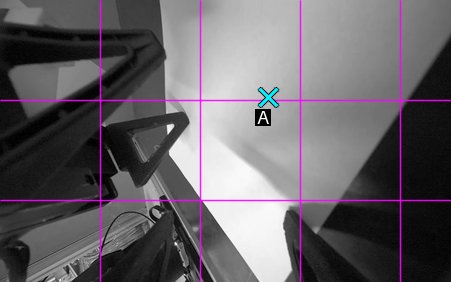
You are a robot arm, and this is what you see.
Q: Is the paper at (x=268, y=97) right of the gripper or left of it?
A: right
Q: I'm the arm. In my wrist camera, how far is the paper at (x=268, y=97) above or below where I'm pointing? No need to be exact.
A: up by 0.06 metres
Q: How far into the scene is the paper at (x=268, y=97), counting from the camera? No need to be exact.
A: around 0.09 metres
